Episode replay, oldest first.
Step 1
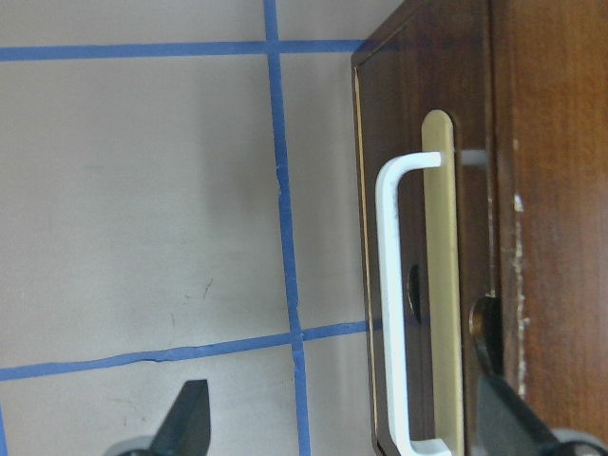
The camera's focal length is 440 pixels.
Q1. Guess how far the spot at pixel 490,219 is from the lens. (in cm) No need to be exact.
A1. The depth is 20 cm.

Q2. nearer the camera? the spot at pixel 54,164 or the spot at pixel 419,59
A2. The nearer one is the spot at pixel 419,59.

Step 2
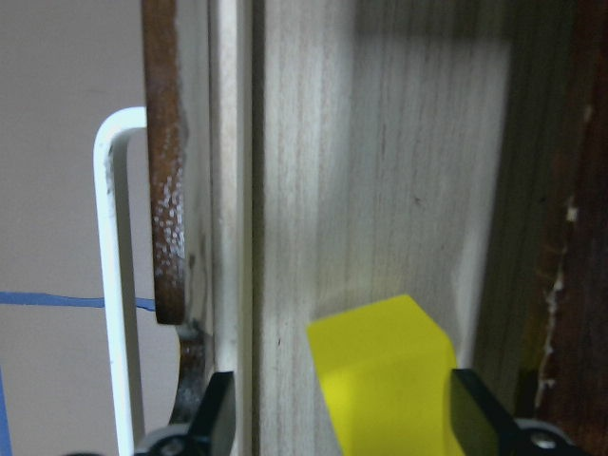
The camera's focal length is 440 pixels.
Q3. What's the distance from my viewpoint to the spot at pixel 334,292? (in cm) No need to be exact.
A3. It's roughly 21 cm from the lens.

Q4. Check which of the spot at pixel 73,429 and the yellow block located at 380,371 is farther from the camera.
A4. The spot at pixel 73,429 is deeper.

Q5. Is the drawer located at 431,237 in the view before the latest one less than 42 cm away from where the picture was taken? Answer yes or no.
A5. yes

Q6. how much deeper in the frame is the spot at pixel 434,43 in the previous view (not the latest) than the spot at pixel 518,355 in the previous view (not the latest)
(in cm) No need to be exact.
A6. My estimate is 4 cm.

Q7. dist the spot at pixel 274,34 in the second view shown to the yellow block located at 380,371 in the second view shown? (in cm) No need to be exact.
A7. 14 cm

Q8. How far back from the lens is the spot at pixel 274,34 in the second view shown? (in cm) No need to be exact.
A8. Depth: 18 cm.

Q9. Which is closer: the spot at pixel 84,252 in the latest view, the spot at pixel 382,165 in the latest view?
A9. The closer one is the spot at pixel 382,165 in the latest view.

